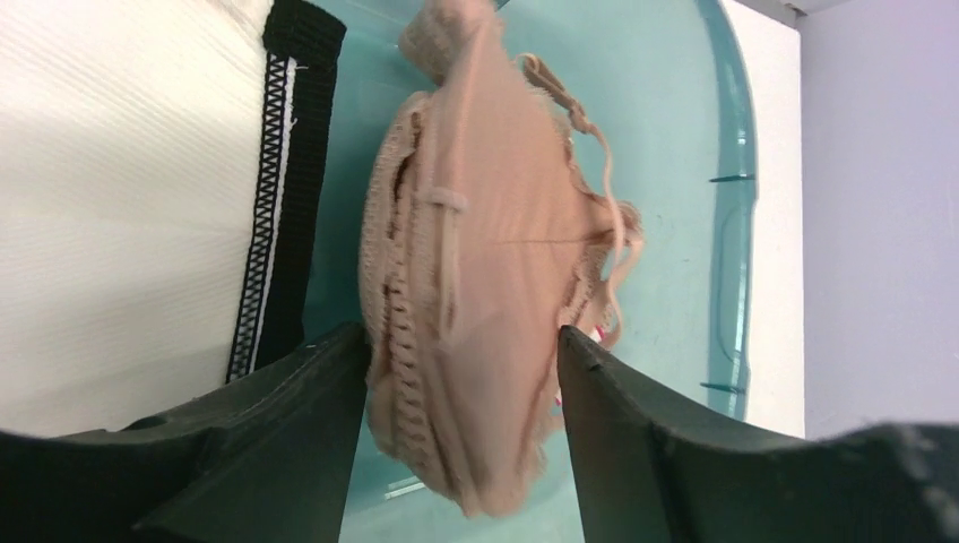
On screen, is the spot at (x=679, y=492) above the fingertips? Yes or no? No.
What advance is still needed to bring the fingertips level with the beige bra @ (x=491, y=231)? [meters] 0.008
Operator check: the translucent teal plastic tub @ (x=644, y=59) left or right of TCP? right
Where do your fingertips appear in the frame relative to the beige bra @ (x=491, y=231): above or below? Below.
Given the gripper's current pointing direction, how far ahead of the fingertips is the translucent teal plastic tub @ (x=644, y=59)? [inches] 9.0
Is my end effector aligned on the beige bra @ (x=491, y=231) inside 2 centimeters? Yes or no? No.
